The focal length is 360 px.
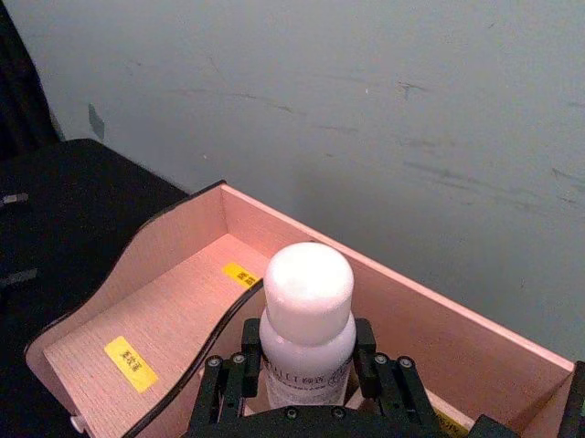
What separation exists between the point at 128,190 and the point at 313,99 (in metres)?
0.39

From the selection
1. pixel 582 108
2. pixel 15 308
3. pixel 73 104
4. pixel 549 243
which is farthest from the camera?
pixel 73 104

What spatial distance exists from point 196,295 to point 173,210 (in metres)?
0.07

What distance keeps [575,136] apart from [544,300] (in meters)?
0.13

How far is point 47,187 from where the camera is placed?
1.933ft

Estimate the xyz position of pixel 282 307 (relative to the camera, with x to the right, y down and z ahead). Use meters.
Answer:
(-0.003, 0.031, 0.125)

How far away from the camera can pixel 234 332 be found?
22.4 centimetres

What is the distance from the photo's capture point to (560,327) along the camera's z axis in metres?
0.27

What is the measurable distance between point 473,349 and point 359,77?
20.8 centimetres

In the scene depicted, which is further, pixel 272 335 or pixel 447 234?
pixel 447 234

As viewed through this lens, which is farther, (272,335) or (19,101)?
(19,101)

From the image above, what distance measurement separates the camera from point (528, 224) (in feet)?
0.82

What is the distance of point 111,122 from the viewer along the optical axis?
0.65 meters

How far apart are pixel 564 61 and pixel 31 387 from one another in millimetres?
461

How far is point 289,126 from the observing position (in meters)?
0.36

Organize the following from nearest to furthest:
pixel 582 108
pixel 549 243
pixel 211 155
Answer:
pixel 582 108 → pixel 549 243 → pixel 211 155

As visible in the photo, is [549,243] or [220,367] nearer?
[220,367]

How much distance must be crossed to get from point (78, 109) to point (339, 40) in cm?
64.2

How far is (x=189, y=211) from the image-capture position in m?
0.30

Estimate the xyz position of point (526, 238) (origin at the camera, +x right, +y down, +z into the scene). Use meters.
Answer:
(0.170, 0.014, 0.258)

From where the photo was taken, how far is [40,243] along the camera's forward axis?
47.6 centimetres

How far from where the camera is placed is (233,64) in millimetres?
366

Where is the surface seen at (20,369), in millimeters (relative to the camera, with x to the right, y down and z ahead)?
(-248, 138, 328)
